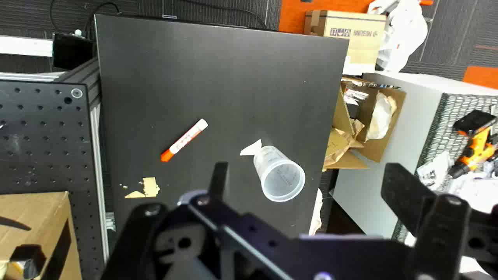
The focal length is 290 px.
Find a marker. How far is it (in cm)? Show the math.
Position in the image: (183, 140)
Edges: (161, 161), (205, 121)
Apparent span = √((205 − 161)² + (161 − 121)²) = 59 px
Actual span ≈ 12.8 cm
Depth = focal length × actual span ÷ apparent span = 290 × 12.8 ÷ 59 = 62.9 cm
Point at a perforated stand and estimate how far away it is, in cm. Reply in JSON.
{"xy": [47, 130], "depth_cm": 44.7}
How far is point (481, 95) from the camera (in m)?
1.02
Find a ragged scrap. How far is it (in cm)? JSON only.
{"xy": [150, 188], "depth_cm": 63.7}
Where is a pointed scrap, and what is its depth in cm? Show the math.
Position in the image: (251, 149)
Edges: (241, 155), (261, 144)
Apparent span = √((261 − 241)² + (155 − 144)²) = 23 px
Actual span ≈ 5.4 cm
Depth = focal length × actual span ÷ apparent span = 290 × 5.4 ÷ 23 = 68.1 cm
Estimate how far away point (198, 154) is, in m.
0.64
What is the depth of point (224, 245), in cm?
9.4
